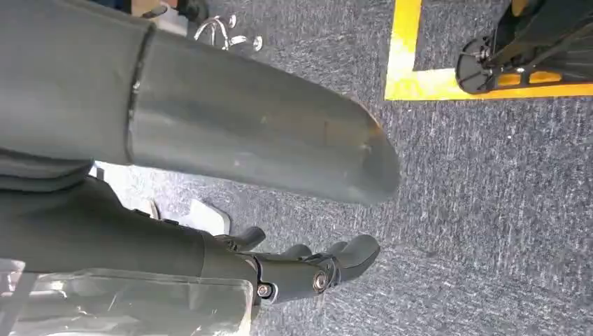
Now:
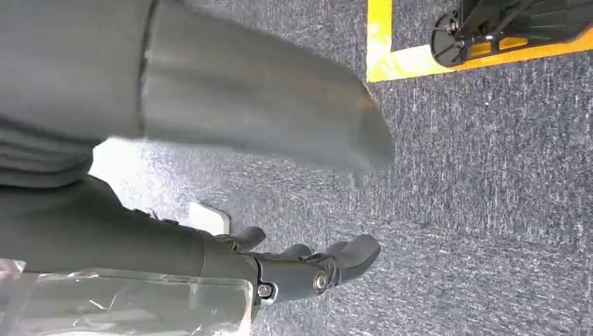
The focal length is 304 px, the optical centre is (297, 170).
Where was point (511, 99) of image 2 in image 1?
[536, 136]
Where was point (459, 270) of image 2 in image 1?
[462, 305]
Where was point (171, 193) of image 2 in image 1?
[174, 187]
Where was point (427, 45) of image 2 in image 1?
[452, 69]
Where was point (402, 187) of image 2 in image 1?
[411, 212]
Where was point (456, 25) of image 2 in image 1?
[486, 53]
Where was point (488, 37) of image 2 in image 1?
[519, 69]
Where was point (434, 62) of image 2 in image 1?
[458, 88]
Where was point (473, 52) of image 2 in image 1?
[501, 83]
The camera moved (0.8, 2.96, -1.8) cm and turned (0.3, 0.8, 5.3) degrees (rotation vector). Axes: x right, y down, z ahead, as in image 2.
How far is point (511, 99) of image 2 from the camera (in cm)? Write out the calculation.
In image 1: (536, 136)
Lens distortion: small
Without the rotation = (536, 136) rotated by (-0.3, -0.8, -5.3) degrees = (525, 116)
Disparity in y = 116 - 99 = 17 px
Pixels from centre = 116 - 170 = -54 px
Depth = (focal length · move down - pixels from centre · move ahead) / disparity = (304 · 2.96 - (-54) · (-1.8)) / 17 = (899.84 - 97.2) / 17 = 802.64 / 17 = 47.2 cm
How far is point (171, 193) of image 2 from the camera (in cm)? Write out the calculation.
In image 1: (174, 187)
Lens distortion: small
Without the rotation = (174, 187) rotated by (-0.3, -0.8, -5.3) degrees = (171, 200)
Disparity in y = 200 - 193 = 7 px, too small to triangulate
Depth by eye ≈ 129.3 cm
